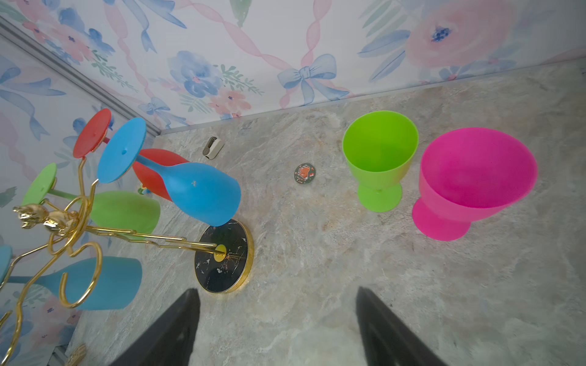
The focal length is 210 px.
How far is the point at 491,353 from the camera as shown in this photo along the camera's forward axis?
0.26 meters

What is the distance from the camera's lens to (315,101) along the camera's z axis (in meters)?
0.55

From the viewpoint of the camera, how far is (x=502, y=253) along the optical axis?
285mm

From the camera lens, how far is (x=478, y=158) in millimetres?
220

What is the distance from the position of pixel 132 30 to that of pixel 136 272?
0.51 metres

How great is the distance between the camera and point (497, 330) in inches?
10.30

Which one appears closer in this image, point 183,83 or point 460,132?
point 460,132

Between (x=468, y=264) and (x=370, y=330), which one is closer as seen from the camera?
(x=370, y=330)

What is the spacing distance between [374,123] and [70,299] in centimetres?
49.2

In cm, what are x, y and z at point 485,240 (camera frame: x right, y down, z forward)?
(30.3, 7.8, 29.7)

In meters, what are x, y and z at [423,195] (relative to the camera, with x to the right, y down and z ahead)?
(0.169, 0.014, 0.235)

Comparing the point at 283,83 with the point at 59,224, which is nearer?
the point at 59,224

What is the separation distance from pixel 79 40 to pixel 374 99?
0.75 metres

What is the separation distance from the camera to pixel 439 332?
283 mm

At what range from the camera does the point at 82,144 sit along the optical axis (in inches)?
11.12

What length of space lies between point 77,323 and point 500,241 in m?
1.08

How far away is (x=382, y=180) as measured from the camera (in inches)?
9.95

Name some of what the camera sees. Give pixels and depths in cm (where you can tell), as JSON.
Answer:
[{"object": "pink glass", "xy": [475, 171]}, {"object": "standing green glass", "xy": [378, 152]}, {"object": "table", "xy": [316, 253], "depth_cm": 39.3}]
